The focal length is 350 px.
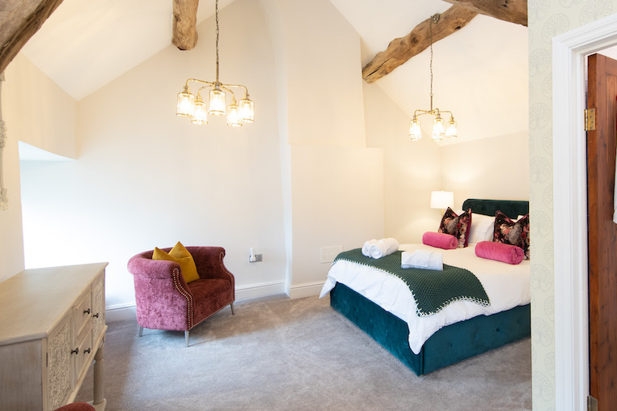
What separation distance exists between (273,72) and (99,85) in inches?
70.5

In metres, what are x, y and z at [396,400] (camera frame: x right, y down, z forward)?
(0.58, 1.21, 2.20)

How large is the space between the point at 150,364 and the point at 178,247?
1044 millimetres

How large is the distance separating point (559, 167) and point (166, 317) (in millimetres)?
3227

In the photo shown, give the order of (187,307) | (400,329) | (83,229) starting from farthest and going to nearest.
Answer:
1. (83,229)
2. (187,307)
3. (400,329)

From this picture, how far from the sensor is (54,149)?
3.19m

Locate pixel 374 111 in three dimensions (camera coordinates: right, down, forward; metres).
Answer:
(1.04, -1.42, 5.11)

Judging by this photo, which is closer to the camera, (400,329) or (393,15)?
(400,329)

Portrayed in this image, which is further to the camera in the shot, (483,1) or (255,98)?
(255,98)

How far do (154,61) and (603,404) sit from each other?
4717mm

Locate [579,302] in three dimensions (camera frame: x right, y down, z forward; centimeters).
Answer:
(120, 43, 138)

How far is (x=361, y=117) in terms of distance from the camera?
4587 millimetres

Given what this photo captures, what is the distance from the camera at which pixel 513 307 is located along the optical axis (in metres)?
2.62

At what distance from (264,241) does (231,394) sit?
2213mm

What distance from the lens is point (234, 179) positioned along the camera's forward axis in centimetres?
447

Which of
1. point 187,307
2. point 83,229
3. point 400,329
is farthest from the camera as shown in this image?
point 83,229

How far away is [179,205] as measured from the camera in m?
4.30

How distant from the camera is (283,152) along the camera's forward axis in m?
4.44

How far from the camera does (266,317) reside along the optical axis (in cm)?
385

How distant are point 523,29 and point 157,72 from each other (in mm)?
3775

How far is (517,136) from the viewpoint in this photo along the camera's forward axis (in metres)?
3.94

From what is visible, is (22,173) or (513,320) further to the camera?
(22,173)

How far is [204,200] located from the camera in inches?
172
